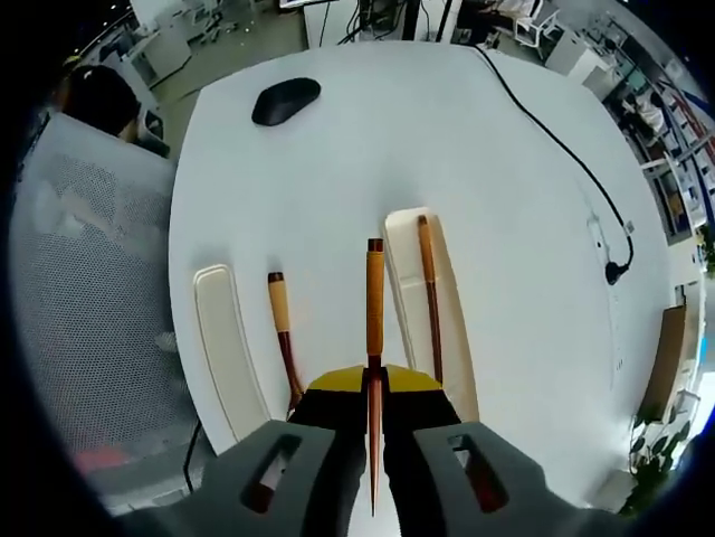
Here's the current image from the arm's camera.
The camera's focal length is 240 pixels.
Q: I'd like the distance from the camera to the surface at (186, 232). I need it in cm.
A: 23 centimetres
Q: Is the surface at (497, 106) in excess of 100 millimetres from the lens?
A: Yes
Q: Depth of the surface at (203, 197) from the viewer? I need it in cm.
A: 24 centimetres
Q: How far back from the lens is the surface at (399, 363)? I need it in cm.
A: 20 centimetres
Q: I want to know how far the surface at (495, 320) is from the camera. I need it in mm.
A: 213 millimetres
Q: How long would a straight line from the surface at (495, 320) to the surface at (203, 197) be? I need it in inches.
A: 14 inches
